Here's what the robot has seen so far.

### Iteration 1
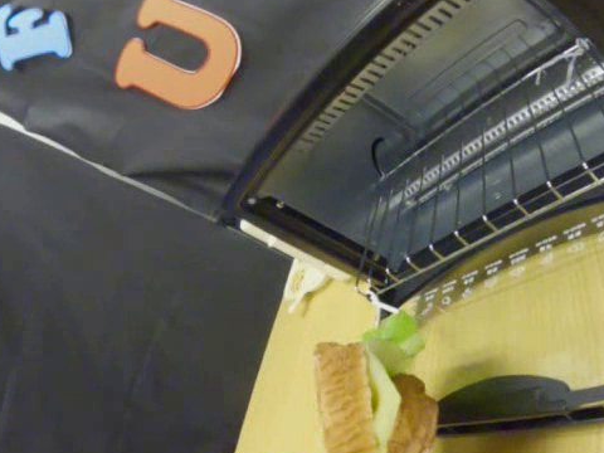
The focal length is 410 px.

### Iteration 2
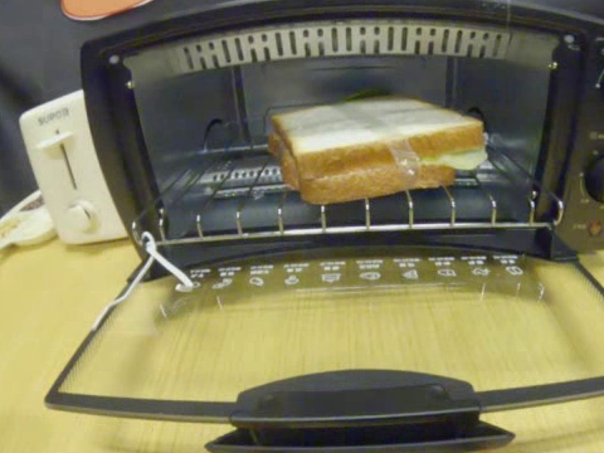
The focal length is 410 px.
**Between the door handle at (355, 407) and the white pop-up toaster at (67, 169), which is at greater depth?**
white pop-up toaster

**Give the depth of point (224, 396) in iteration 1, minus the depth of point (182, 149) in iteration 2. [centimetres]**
74.8

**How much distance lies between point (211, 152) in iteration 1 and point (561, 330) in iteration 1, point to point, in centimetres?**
85.6

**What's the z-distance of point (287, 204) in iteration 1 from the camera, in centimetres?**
30.3

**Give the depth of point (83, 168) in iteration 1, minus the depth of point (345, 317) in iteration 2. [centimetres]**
83.3

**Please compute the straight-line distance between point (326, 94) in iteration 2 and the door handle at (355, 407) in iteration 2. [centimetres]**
36.9

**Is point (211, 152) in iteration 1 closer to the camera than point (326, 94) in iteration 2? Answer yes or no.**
no

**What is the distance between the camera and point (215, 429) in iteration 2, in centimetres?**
16.0

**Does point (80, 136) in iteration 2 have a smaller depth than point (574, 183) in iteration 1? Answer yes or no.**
no

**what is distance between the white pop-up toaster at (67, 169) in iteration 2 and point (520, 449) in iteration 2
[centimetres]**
37.0

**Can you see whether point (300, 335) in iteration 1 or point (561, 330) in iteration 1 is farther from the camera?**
point (300, 335) in iteration 1

